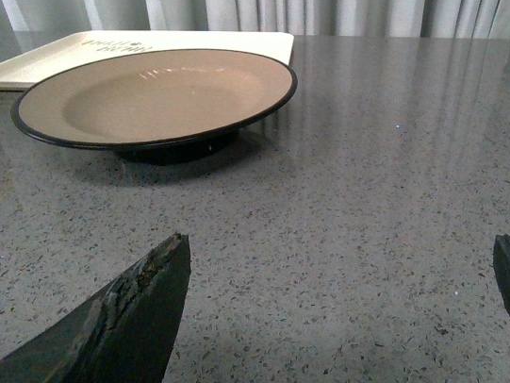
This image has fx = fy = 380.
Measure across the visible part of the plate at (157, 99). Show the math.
Real size ≈ 22.3 cm
Edge pixels: (11, 115), (296, 84)
Apparent size = sqrt((296 - 11)^2 + (115 - 84)^2) = 287 px
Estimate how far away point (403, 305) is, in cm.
19.0
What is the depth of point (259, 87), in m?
0.37
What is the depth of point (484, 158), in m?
0.32
